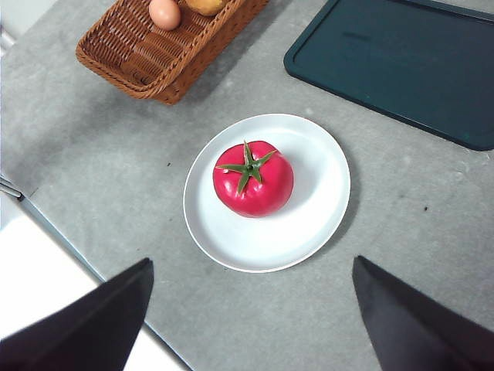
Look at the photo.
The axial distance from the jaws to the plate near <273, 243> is 8 in.
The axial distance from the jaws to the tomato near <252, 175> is 8 in.
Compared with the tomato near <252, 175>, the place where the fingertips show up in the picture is lower.
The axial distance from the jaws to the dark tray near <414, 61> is 12 in.
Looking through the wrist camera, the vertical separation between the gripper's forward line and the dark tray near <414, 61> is 2 in up.
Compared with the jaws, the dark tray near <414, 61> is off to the right.
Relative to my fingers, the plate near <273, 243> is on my right.
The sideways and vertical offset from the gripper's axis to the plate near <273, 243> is 1 in right and 5 in down.
